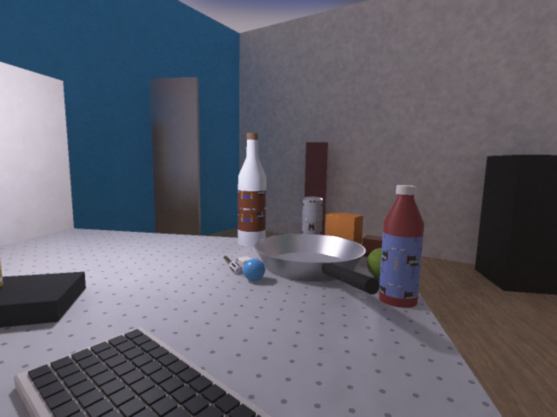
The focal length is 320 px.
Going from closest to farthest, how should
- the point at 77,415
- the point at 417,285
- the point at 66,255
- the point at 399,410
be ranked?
the point at 77,415 → the point at 399,410 → the point at 417,285 → the point at 66,255

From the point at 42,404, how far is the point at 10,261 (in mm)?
579

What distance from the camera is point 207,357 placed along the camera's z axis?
37.5 centimetres

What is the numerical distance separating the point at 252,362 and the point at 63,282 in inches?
13.64

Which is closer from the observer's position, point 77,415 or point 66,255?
point 77,415

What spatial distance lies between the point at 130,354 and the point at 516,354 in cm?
185.1

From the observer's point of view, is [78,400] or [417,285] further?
[417,285]

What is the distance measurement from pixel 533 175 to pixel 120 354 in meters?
2.682

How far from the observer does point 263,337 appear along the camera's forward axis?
16.51 inches

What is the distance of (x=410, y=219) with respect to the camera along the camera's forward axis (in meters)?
0.497

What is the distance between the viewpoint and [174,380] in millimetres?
309

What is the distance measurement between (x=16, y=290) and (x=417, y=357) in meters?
0.561

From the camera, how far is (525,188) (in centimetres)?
221.3

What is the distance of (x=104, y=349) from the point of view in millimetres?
359

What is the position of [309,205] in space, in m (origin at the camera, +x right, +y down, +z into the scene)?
(0.080, -0.008, 0.838)

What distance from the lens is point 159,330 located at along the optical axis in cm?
43.2

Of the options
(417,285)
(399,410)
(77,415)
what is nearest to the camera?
(77,415)

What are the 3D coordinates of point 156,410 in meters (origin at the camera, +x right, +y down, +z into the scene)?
(-0.103, 0.171, 0.272)

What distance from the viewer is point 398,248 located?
1.653 ft

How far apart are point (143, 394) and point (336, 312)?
11.55 inches

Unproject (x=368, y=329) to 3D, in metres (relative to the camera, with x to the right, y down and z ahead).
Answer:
(0.124, 0.167, 0.444)

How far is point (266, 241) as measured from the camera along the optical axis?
76.7 cm
